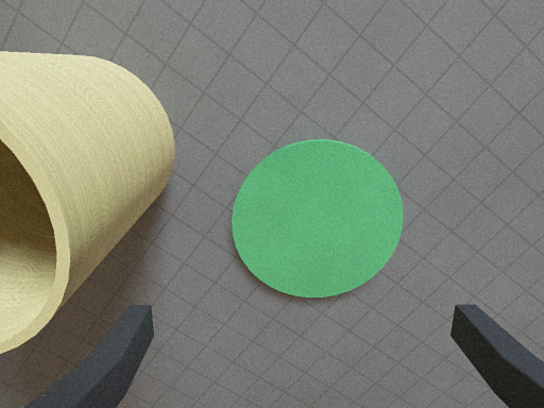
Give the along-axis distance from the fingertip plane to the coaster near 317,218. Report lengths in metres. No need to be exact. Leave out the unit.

0.08

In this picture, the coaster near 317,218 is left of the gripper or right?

right

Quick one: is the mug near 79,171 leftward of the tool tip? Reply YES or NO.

YES

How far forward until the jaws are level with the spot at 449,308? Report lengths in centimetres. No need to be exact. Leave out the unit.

9

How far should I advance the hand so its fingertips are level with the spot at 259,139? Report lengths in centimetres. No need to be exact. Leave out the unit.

8

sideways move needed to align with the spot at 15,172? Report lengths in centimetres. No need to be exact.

left: 13

